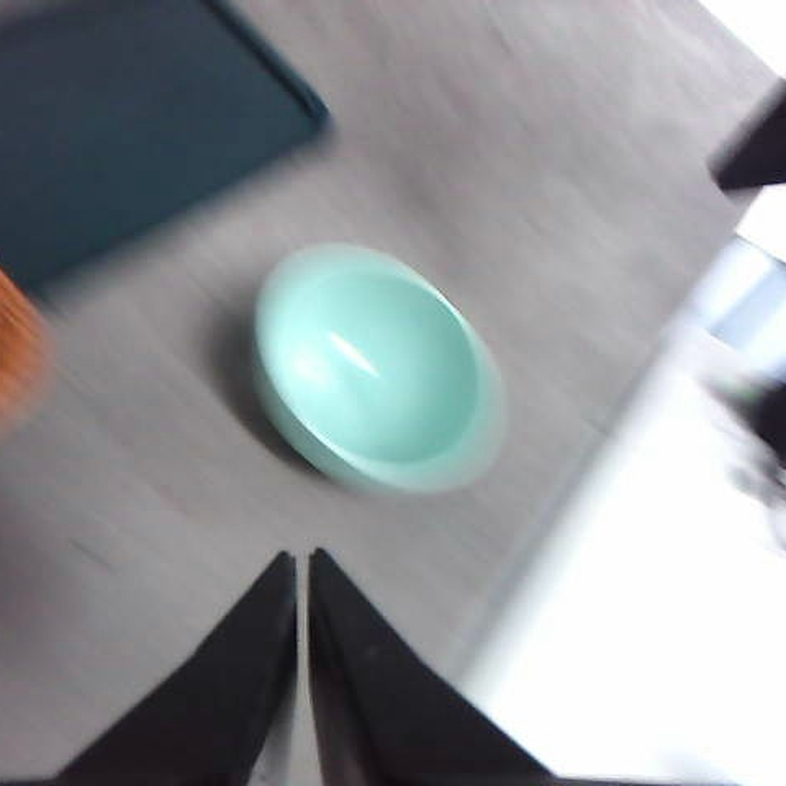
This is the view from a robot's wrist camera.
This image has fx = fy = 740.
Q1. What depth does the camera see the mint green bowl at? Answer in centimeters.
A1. about 42 centimetres

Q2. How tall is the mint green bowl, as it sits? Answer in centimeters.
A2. about 5 centimetres

